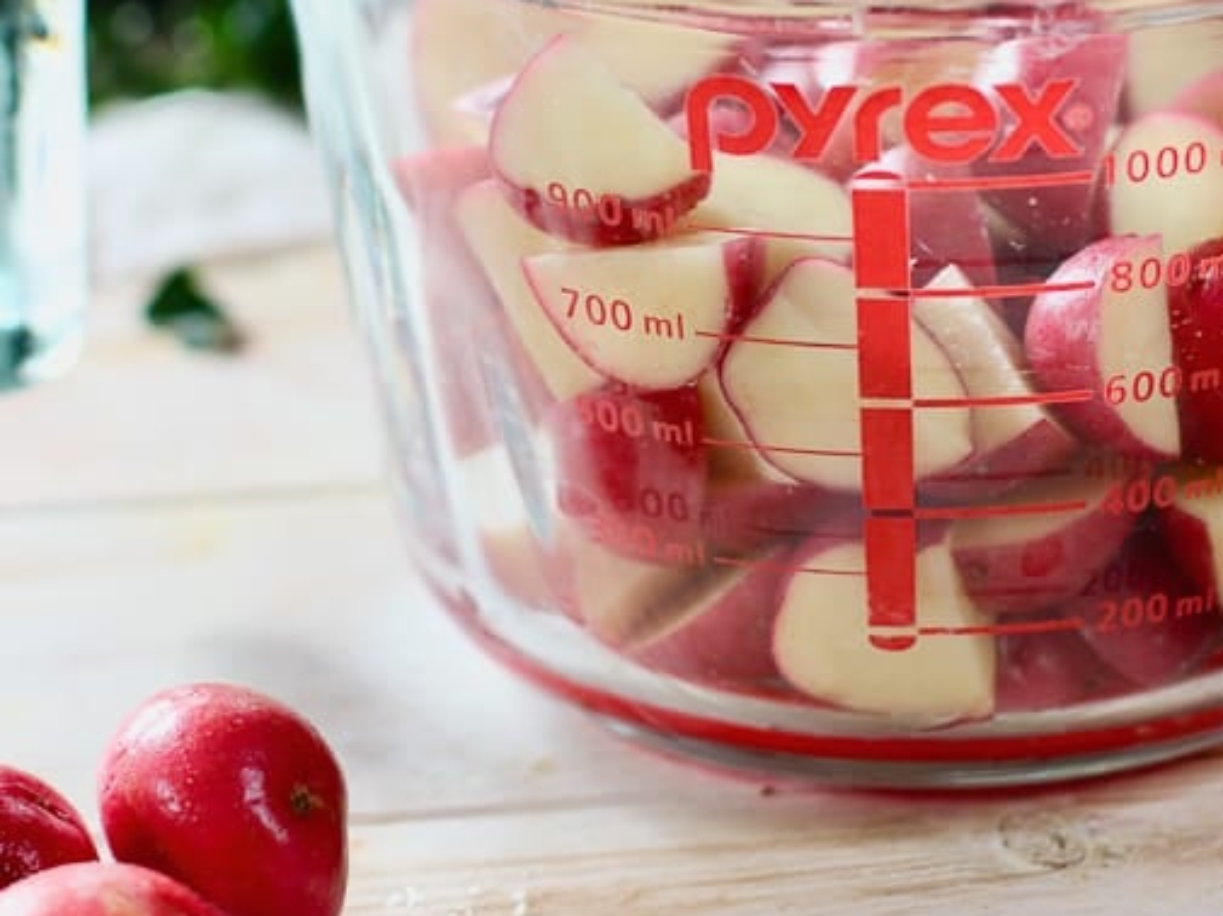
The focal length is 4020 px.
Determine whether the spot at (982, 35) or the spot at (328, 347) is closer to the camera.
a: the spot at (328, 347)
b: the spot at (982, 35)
b
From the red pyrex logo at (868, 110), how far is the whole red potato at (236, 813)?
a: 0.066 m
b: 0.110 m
b
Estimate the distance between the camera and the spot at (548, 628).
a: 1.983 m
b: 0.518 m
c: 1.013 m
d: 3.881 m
b
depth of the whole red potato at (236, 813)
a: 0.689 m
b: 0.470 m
b
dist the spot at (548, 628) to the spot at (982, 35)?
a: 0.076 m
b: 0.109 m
b
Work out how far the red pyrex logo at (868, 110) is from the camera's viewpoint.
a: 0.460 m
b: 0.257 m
a
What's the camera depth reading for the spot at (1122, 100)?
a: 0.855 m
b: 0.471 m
b
